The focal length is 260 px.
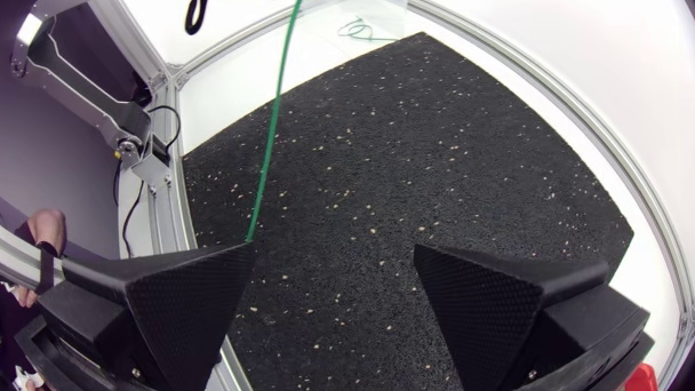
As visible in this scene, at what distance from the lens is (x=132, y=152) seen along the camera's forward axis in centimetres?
30.2

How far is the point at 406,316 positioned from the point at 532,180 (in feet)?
0.829

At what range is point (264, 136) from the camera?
417mm

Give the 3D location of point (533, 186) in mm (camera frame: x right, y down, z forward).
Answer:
(261, -8, 298)

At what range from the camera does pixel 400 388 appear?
226 millimetres

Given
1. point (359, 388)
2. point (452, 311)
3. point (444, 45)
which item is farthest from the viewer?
point (444, 45)

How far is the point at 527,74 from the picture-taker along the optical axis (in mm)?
392

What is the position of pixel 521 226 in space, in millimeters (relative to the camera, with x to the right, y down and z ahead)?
(225, 43, 280)

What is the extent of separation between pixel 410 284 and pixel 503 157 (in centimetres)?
22.3

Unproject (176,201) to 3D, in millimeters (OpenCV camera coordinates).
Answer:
(-280, 14, 361)

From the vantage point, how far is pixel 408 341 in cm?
25.1

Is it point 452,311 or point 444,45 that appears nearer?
point 452,311

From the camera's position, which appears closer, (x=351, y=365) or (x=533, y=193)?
(x=351, y=365)

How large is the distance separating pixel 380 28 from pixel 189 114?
1.672ft

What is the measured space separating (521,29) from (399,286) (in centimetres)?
53.8

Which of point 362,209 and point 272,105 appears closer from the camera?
point 362,209

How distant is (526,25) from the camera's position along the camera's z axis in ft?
1.127

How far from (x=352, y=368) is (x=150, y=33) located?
0.874 meters

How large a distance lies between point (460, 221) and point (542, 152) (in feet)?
0.621

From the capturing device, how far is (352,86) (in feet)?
1.429

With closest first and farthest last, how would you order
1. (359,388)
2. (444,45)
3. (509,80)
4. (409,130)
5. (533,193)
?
(359,388) → (533,193) → (409,130) → (509,80) → (444,45)

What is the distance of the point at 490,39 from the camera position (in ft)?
1.378

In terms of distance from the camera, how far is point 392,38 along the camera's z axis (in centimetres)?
50.4
